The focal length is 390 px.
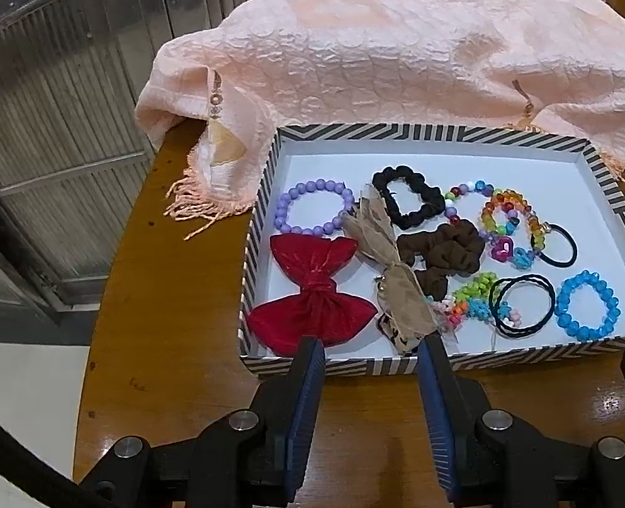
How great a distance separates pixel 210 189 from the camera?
13.82 inches

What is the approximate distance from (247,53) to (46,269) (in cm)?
123.4

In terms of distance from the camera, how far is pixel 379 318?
10.48 inches

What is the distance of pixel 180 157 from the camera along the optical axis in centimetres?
42.0

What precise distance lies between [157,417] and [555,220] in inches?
14.74

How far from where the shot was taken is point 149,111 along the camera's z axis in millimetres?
408

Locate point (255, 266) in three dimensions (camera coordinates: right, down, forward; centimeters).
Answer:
(-4.2, 0.9, 28.3)

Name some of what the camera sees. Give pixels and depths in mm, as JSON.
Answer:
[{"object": "striped tray", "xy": [611, 189], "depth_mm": 287}]

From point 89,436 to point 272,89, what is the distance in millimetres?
366

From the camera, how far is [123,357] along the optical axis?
27.6cm

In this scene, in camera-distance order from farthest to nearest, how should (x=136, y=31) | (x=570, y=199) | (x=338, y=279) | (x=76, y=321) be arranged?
(x=76, y=321), (x=136, y=31), (x=570, y=199), (x=338, y=279)

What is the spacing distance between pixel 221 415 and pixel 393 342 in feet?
0.419

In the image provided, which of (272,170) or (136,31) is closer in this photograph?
(272,170)

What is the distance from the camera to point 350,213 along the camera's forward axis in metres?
0.321

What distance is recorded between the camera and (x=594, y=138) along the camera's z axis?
14.29 inches

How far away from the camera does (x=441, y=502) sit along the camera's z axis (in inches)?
7.53

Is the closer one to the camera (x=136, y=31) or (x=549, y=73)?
(x=549, y=73)

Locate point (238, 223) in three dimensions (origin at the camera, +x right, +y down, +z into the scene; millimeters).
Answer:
(-68, -27, 347)
